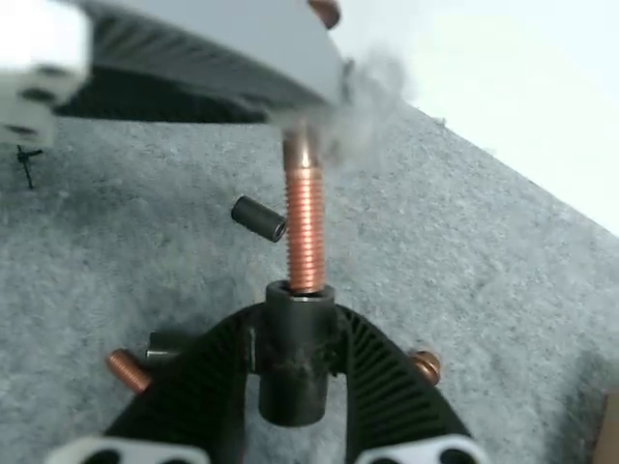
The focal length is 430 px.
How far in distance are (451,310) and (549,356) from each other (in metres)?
0.067

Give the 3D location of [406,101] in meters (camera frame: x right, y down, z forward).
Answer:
(0.098, -0.152, 0.505)

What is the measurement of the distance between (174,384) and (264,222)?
0.193m

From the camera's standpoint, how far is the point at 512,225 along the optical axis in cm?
37.5

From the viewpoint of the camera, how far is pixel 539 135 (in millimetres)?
428

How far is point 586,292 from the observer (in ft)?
1.099

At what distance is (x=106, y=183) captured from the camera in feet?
0.919

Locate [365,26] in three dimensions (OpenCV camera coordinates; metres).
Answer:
(0.050, -0.240, 0.508)

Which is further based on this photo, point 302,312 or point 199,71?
point 302,312

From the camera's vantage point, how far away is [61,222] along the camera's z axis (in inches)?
9.75

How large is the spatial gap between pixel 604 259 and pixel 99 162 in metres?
0.405

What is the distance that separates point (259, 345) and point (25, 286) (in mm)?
165

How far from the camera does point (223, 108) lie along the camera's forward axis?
11.1 cm

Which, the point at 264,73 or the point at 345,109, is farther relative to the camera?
the point at 345,109

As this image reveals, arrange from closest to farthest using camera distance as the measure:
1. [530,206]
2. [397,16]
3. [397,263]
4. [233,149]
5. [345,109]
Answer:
[345,109], [397,263], [233,149], [530,206], [397,16]

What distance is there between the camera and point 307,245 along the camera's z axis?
0.110 metres

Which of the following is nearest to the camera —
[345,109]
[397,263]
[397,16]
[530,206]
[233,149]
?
[345,109]

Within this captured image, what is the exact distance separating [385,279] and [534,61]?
276 mm

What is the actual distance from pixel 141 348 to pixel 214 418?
0.474ft

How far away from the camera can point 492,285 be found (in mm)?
310

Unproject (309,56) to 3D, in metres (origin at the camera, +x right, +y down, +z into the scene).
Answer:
(-0.002, -0.033, 0.081)

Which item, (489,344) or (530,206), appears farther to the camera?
(530,206)

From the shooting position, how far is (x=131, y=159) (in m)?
0.303
